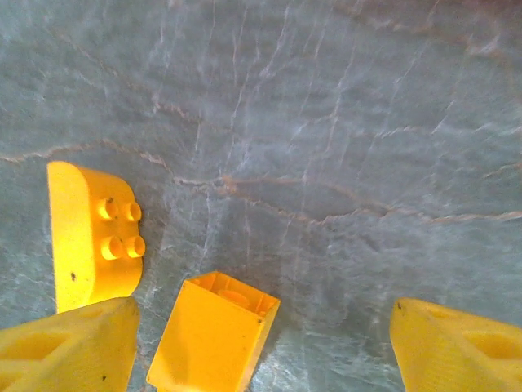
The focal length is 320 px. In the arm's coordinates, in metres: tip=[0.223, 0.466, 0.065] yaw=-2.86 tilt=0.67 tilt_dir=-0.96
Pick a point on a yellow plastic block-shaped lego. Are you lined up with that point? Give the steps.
Yellow plastic block-shaped lego: pixel (215, 335)
Where the gripper would land, going straight down: (291, 293)
Gap right in the image: about -0.020 m
Gap up in the image: about -0.010 m
Image right, in the arm's axes = (cos(yaw), sin(yaw)) = (cos(-2.86), sin(-2.86)) = (-0.961, -0.278)
Image up, in the arm's axes = (-sin(yaw), cos(yaw)) = (0.278, -0.961)
Move = gap right * image right + gap up * image up = -0.020 * (-0.961, -0.278) + (-0.010) * (0.278, -0.961) = (0.016, 0.015) m
New position = tip + move = (0.223, 0.466) + (0.016, 0.015) = (0.239, 0.481) m
Length of the move = sqrt(0.016^2 + 0.015^2) = 0.022 m
Lined up (within 0.02 m)? 0.022 >= 0.02, so no
